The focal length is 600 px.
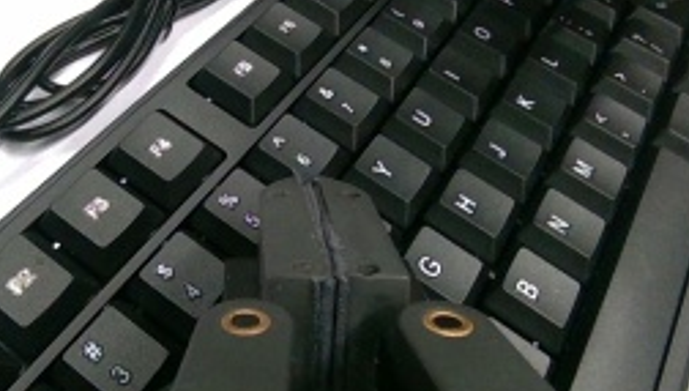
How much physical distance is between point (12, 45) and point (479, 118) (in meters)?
0.127

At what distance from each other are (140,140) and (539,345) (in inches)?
3.53

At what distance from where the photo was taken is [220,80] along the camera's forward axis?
13.3cm

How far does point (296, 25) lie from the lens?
148 millimetres

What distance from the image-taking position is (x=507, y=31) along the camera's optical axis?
16.9 centimetres

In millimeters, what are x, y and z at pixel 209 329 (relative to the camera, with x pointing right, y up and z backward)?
(-15, -15, -64)

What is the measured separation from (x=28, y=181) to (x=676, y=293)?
0.484 ft

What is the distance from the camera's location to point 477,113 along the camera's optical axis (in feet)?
0.495

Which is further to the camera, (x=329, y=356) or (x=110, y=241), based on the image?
(x=110, y=241)

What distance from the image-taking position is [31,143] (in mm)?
136

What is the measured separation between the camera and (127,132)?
123 millimetres

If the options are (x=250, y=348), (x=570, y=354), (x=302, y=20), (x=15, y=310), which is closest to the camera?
(x=250, y=348)

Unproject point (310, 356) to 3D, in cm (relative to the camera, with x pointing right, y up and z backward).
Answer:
(-0.5, -2.1, -7.7)

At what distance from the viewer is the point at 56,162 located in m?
0.136

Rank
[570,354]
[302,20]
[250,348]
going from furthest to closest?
1. [302,20]
2. [570,354]
3. [250,348]

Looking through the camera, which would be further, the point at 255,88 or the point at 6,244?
the point at 255,88

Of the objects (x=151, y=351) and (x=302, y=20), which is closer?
(x=151, y=351)

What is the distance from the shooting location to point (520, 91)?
0.157 m

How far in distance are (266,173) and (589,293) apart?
0.075 meters

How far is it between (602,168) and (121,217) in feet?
0.367

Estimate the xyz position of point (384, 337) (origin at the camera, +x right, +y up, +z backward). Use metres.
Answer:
(0.005, -0.018, -0.075)

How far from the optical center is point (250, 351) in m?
0.061

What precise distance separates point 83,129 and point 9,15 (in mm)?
48
